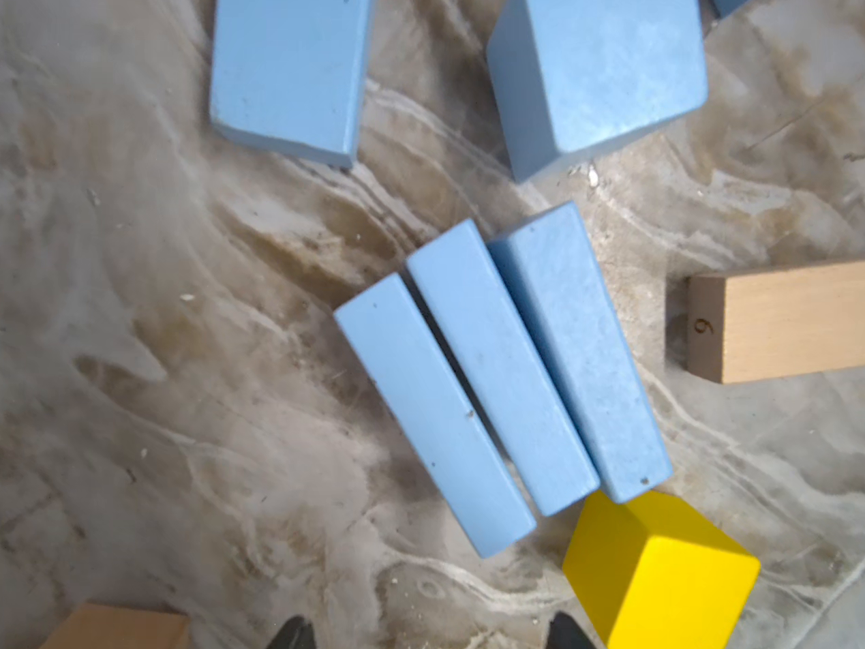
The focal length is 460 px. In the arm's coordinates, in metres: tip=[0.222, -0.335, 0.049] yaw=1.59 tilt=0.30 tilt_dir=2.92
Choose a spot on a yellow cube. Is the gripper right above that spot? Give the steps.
Yellow cube: pixel (664, 575)
Where the gripper would land: (424, 541)
Offset right in the image ≈ 0.052 m
Offset up in the image ≈ 0.007 m, ignoring height (the point only appears below the landing spot because of the viewpoint)
Image right, in the arm's axes = (cos(yaw), sin(yaw)) = (cos(1.59), sin(1.59)) = (-0.019, 1.000)
Image up, in the arm's axes = (-sin(yaw), cos(yaw)) = (-1.000, -0.019)
Move = offset right * image right + offset up * image up = 0.052 * (-0.019, 1.000) + 0.007 * (-1.000, -0.019) = (-0.008, 0.052) m
Goal = tip + move = (0.222, -0.335) + (-0.008, 0.052) = (0.214, -0.283) m
Length of the move = sqrt((-0.008)^2 + 0.052^2) = 0.053 m
Lined up (within 0.02 m)? 0.053 >= 0.02, so no
